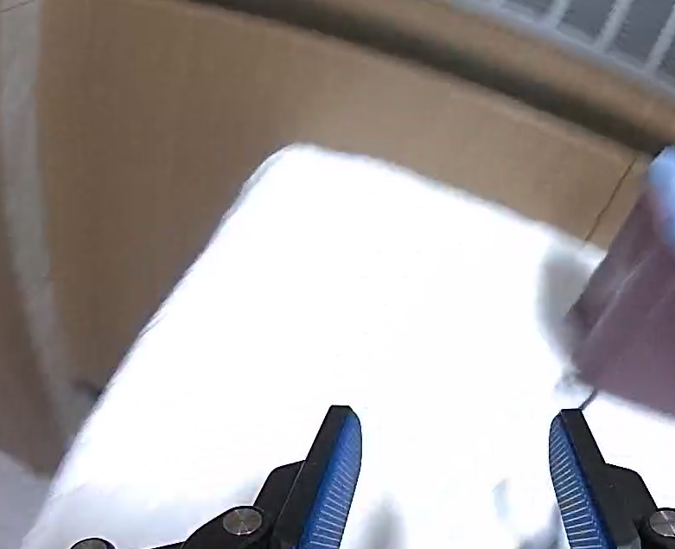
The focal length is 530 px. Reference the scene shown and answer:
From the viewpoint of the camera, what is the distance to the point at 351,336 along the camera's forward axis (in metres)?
0.26

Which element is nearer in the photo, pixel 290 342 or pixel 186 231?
pixel 290 342

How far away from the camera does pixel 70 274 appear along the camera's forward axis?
54.8 cm

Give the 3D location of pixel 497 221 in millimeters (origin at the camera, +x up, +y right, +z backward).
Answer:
(39, 116, -373)

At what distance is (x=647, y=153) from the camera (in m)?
0.33

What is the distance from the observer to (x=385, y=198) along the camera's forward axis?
1.189 feet

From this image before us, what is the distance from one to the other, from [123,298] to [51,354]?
14.4cm

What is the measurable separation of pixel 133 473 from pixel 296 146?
275 millimetres

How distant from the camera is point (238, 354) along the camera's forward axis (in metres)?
0.24

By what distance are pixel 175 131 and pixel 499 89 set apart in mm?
255

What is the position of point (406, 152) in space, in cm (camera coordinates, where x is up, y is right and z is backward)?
(8.9, 4.9, -38.1)

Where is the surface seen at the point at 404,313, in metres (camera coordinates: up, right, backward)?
(-0.021, 0.036, -0.283)

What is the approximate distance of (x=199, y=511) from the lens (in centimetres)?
17.7

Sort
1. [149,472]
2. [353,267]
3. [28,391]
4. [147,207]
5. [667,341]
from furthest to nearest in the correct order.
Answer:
[28,391] → [147,207] → [353,267] → [667,341] → [149,472]

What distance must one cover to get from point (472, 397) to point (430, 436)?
35 mm

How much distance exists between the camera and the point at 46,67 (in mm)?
400

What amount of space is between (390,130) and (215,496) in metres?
0.28

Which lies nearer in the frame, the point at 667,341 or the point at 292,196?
the point at 667,341

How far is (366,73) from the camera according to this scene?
0.35m

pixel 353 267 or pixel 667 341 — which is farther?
pixel 353 267

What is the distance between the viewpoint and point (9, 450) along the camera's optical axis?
613 millimetres

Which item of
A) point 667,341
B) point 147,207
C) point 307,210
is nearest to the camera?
point 667,341

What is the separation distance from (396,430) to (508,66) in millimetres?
246
